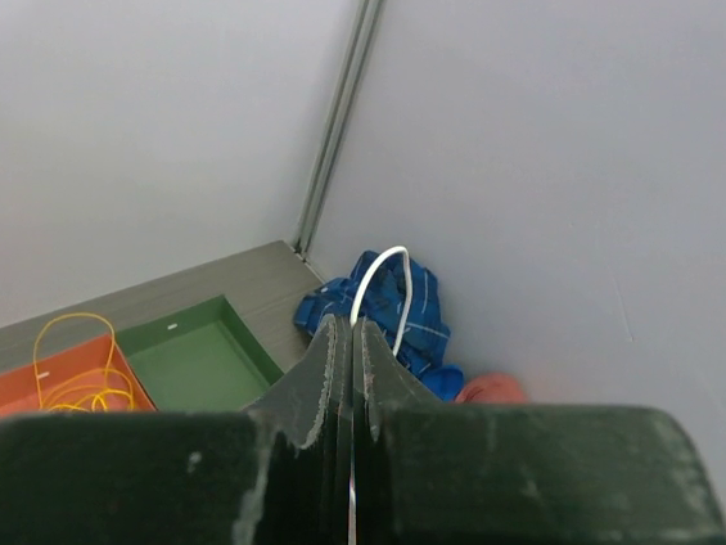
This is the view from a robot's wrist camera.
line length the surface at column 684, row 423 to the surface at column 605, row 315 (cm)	16.4
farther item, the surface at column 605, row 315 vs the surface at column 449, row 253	surface at column 449, row 253
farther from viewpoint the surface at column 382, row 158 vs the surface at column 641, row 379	surface at column 382, row 158
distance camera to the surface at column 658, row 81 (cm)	55.5
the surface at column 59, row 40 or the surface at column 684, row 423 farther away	surface at column 684, row 423
